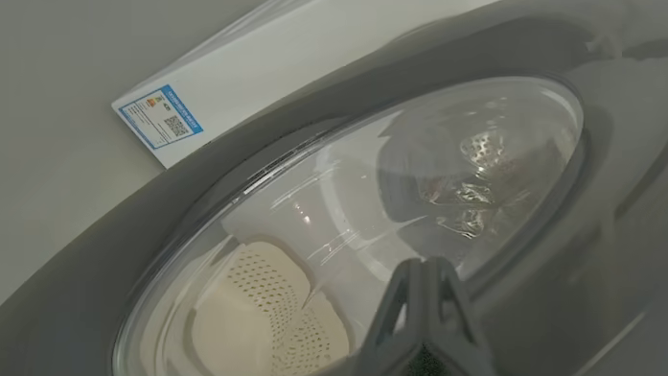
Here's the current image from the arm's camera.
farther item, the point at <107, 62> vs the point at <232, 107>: the point at <107, 62>
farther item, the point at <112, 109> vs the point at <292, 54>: the point at <112, 109>
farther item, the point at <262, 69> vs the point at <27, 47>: the point at <27, 47>
